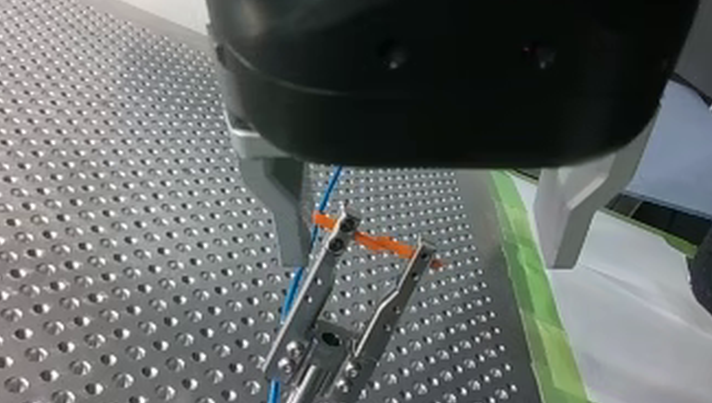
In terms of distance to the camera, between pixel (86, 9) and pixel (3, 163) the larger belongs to pixel (86, 9).
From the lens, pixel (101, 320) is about 34.5 cm away.
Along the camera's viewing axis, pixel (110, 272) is 37.9 cm out.
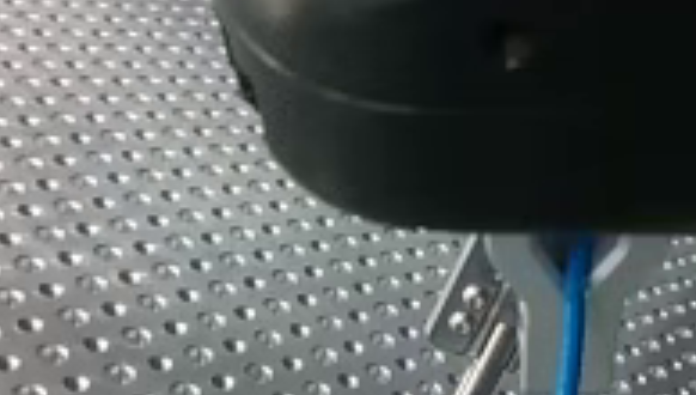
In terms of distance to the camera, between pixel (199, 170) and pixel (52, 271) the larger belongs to pixel (199, 170).
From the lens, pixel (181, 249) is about 41.0 cm away.
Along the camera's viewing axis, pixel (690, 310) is 50.0 cm out.
